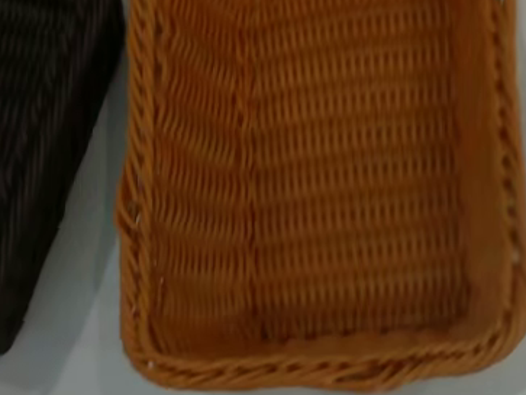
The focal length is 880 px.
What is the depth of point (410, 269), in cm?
48.5
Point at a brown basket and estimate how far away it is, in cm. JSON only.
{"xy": [323, 204], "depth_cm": 50.9}
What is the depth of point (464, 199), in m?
0.48
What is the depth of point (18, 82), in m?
0.58
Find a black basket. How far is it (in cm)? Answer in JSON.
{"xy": [5, 37], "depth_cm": 59.6}
